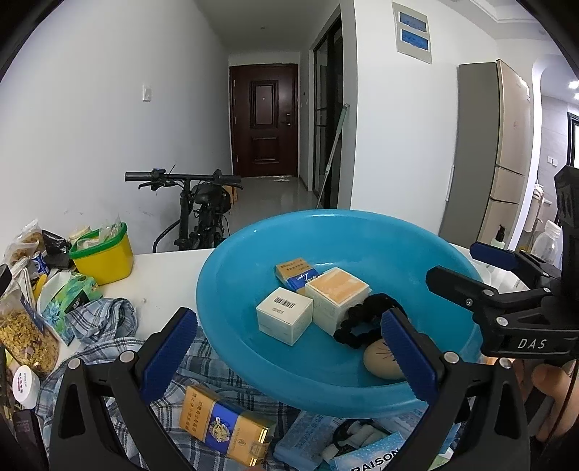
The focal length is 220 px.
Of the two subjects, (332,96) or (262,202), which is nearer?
(332,96)

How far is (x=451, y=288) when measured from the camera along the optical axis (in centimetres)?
11.3

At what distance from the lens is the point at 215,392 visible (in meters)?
0.17

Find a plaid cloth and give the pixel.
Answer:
[98,322]

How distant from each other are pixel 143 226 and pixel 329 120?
2129mm

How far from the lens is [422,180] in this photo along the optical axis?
1445mm

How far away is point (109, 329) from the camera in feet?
0.70

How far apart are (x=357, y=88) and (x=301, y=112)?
7.938ft

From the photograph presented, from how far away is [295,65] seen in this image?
2948 millimetres

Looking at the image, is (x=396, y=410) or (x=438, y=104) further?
(x=438, y=104)

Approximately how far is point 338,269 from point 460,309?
0.17 meters

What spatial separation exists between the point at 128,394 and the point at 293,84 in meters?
4.21

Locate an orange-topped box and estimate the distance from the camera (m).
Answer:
(337, 290), 0.257 m

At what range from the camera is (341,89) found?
1.68 m

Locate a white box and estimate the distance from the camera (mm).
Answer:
(284,320), 239 mm

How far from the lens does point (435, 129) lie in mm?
1233

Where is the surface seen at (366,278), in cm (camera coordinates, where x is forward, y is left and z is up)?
(35.9, -13.2, -5.7)

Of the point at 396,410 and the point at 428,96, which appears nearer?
the point at 396,410

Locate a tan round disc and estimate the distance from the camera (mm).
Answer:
(380, 361), 194 mm

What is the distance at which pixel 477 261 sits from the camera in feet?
1.29

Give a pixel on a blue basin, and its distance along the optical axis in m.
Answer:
(232, 290), 0.255 m

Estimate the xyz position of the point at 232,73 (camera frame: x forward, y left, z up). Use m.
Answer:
(2.953, 0.983, 2.996)

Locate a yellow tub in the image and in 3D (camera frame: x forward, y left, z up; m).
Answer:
(103, 254), at (0.308, 0.346, -0.017)
